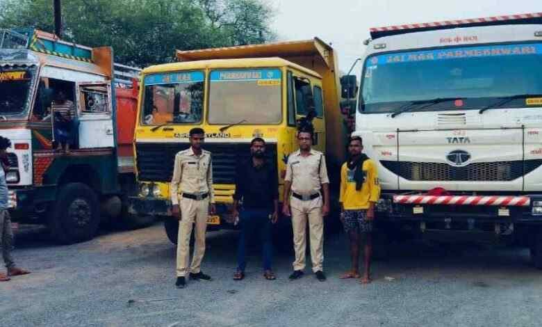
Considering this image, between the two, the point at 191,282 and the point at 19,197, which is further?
the point at 19,197

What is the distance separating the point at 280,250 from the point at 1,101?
4.60m

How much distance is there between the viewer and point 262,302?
5.71m

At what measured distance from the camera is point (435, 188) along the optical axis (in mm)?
6355

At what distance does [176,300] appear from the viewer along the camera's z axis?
228 inches

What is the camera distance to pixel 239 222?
6863mm

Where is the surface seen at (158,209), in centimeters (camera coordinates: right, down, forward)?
(-142, 58, 725)

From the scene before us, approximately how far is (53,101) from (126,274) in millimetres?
3246

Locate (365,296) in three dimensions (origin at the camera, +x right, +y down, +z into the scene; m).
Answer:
(0.97, 1.36, 5.85)

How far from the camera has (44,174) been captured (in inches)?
332

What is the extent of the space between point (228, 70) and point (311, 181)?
1845mm

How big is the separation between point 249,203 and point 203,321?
1827 mm

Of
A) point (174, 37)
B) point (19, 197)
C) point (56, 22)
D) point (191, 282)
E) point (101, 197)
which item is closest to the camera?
point (191, 282)

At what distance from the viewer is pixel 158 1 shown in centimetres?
2067

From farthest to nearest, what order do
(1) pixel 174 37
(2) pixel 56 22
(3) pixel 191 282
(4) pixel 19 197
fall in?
(1) pixel 174 37
(2) pixel 56 22
(4) pixel 19 197
(3) pixel 191 282

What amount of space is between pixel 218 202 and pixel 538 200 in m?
3.59

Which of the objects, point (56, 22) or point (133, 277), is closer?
point (133, 277)

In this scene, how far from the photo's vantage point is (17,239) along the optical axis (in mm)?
9703

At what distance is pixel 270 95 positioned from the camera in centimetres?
708

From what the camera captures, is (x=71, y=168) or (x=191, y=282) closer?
(x=191, y=282)

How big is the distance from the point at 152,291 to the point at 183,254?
55cm

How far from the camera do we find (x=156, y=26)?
20156 mm

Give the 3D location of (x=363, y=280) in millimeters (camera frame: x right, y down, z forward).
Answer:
(1037, 1309, 6418)
